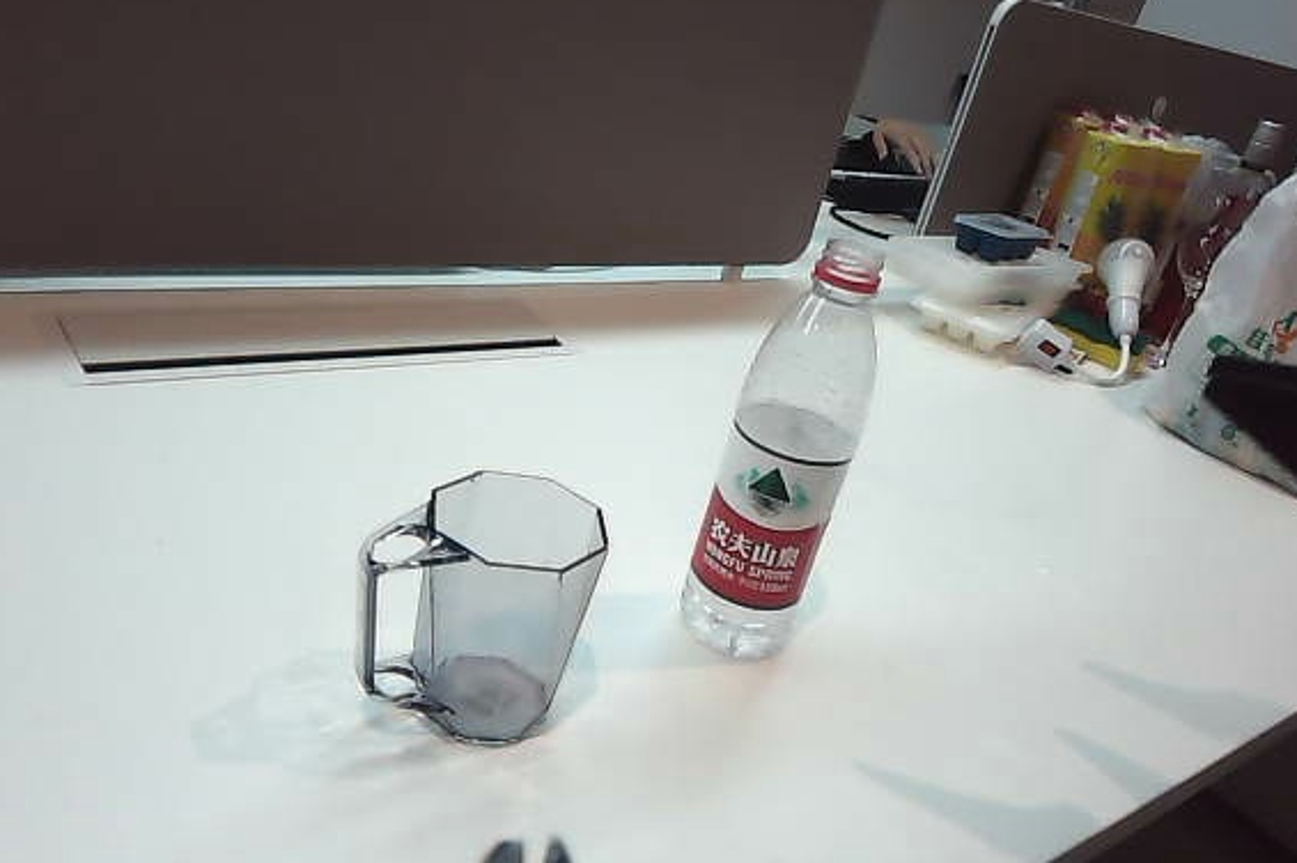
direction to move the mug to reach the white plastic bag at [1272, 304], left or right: right
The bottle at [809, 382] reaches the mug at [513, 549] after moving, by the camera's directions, 140 millimetres left, 79 millimetres down and 15 millimetres back.
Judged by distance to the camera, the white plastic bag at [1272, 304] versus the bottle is farther.
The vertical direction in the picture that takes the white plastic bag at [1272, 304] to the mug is down.
